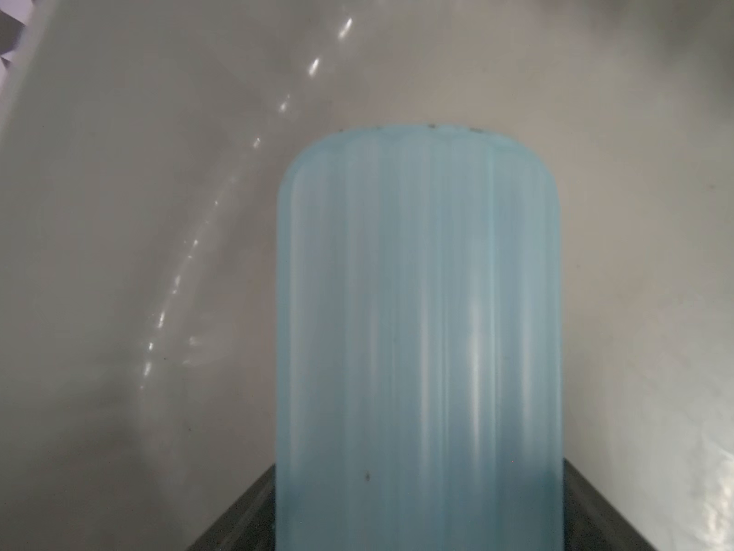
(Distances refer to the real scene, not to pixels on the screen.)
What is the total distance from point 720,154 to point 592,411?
7.4 cm

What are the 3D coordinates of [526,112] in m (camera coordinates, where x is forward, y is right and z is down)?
(0.092, 0.049, -0.046)

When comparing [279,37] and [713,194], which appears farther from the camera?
[279,37]

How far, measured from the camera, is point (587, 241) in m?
0.09

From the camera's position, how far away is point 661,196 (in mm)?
80

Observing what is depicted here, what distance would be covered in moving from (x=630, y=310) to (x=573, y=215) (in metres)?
0.03

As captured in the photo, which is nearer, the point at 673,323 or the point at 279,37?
the point at 673,323

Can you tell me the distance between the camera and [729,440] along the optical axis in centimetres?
7.6

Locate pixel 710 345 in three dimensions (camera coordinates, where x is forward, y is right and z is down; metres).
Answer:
(0.076, 0.093, 0.018)

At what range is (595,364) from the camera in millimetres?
87

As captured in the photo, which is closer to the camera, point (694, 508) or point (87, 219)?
point (694, 508)

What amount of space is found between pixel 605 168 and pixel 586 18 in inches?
1.62

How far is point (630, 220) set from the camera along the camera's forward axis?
83 mm

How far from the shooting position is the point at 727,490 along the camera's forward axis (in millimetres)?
76

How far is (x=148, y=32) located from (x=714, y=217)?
16.1cm

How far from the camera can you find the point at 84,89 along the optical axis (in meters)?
0.09

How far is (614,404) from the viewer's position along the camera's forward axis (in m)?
0.09

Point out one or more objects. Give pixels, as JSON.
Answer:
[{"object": "blue pencil case", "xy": [419, 310]}]
